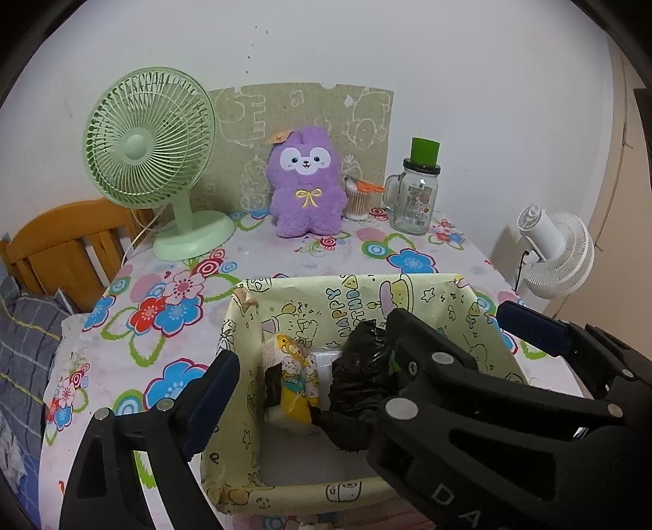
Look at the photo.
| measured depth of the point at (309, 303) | 19.7cm |
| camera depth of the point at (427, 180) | 39.6cm |
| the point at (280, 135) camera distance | 41.0cm |
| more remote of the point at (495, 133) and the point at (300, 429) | the point at (495, 133) |
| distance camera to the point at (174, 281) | 33.0cm |
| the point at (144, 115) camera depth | 19.2cm |
